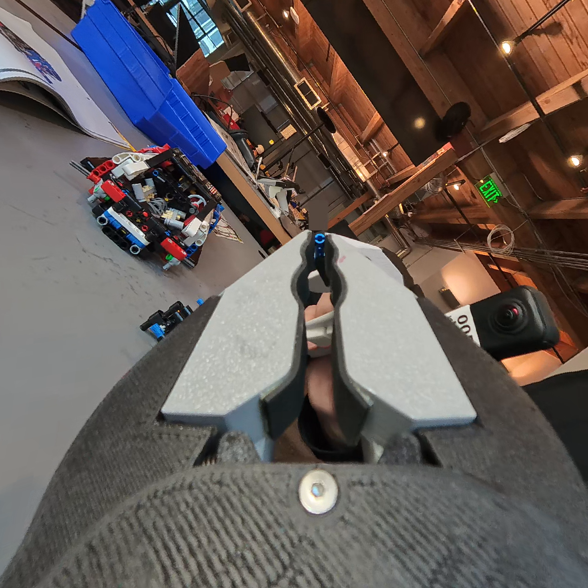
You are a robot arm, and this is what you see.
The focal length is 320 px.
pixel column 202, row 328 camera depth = 3.4 inches
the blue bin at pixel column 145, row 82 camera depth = 22.5 inches
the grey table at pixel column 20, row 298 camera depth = 6.8 inches
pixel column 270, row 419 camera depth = 2.9 inches
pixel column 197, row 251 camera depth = 15.7 inches
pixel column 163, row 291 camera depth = 11.5 inches
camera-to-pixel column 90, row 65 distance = 23.6 inches
